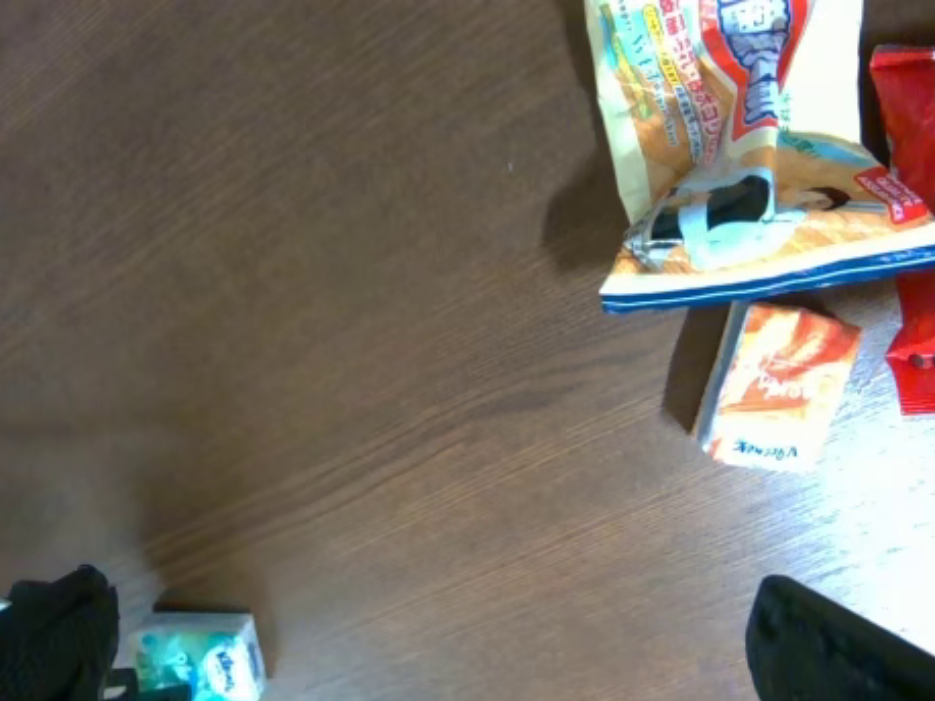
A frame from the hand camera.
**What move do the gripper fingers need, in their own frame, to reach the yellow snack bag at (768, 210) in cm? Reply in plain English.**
In the end effector's own frame, reaching the yellow snack bag at (768, 210) takes a move of 12.8cm right, 2.0cm up and 18.3cm forward.

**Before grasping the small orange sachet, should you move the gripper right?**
yes

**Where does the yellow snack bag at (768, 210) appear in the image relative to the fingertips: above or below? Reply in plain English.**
The yellow snack bag at (768, 210) appears above the fingertips in the image.

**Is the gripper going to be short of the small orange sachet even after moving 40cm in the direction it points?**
no

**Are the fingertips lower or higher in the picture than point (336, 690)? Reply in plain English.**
The fingertips are higher in the picture.

